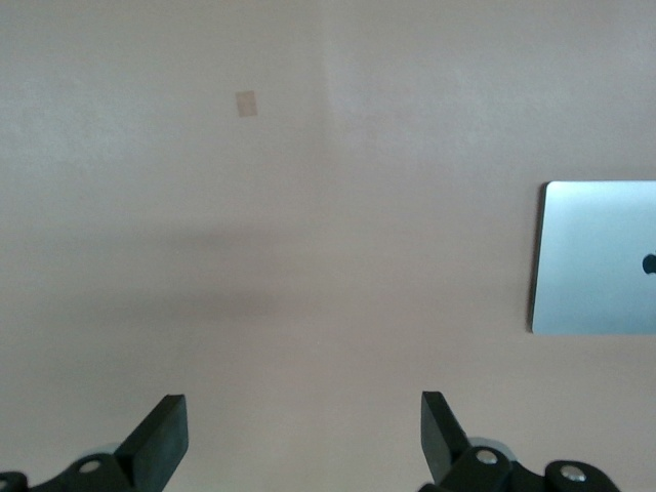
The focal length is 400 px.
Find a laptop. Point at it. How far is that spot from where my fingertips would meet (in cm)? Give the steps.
Where the fingertips would meet: pixel (306, 400), depth ≈ 16.4 cm
Laptop: pixel (596, 281), depth ≈ 53.6 cm
Ahead = object depth - fingertip depth = 53.6 - 16.4 = 37.2 cm
Right of the fingertips ≈ 37.1 cm
Down from the fingertips ≈ -2.0 cm
Distance = sqrt(ahead^2 + right^2 + down^2) = sqrt(37.2^2 + 37.1^2 + (-2.0)^2) = 52.6 cm
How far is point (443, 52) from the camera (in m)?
0.481
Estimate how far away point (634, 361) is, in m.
0.565
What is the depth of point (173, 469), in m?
0.134
